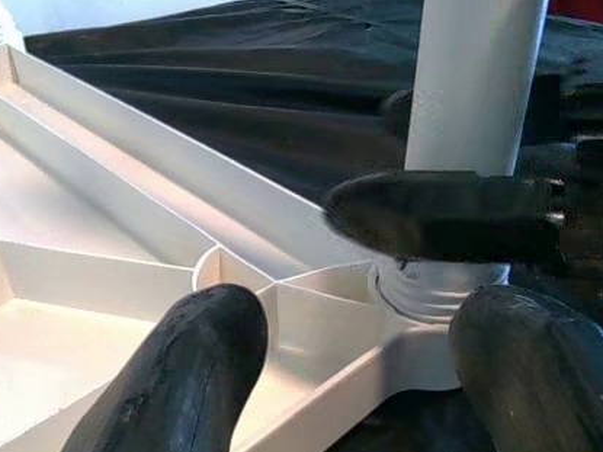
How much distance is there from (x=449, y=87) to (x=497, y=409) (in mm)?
111

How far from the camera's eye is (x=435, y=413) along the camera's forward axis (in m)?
0.196

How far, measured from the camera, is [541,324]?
0.247 ft

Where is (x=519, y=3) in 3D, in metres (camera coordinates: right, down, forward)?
(0.056, -0.057, 0.155)

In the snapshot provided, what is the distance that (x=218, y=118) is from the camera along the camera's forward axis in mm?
402

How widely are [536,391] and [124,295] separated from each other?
0.591 ft

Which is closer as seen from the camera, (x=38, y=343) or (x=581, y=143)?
(x=581, y=143)

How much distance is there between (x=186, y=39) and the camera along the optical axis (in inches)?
22.52

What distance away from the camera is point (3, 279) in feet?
0.773

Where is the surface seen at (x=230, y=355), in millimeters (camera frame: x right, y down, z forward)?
(-10, 18, 83)

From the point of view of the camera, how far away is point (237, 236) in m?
0.283

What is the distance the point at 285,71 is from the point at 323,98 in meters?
0.057

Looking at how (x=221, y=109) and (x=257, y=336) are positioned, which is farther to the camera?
(x=221, y=109)

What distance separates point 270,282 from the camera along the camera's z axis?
8.39 inches

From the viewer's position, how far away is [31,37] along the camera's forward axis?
1.775 feet

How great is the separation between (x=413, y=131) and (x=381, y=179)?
0.085 feet

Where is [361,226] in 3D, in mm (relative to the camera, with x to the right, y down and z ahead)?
(18, 0, 181)

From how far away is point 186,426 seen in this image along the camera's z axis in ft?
0.213

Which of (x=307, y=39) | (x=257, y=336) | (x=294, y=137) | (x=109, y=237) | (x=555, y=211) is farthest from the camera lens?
(x=307, y=39)

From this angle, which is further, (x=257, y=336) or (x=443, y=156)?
(x=443, y=156)

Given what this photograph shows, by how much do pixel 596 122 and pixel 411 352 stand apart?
8.8cm

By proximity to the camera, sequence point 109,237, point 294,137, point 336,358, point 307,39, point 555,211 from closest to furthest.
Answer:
point 555,211
point 336,358
point 109,237
point 294,137
point 307,39

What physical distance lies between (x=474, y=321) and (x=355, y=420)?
0.107m
